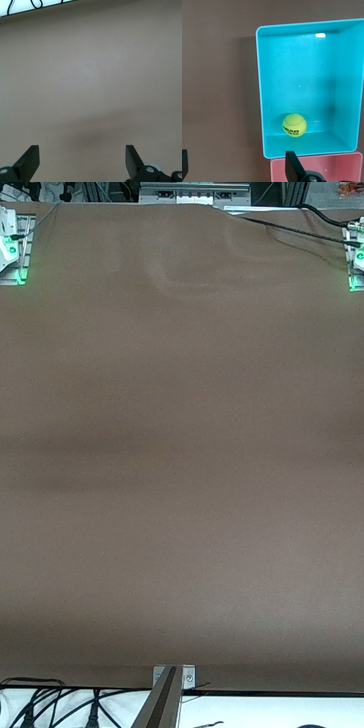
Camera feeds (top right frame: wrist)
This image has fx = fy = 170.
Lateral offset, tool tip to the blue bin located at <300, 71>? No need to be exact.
Right by 160mm
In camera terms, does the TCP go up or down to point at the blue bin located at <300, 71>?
Up
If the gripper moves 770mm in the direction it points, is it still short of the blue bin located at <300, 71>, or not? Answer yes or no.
No
